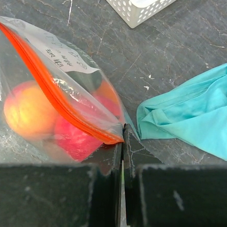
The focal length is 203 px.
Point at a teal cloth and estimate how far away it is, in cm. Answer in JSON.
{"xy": [219, 108], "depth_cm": 36.8}
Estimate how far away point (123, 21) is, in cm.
43.2
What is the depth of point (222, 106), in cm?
38.8
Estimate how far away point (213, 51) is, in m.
0.438
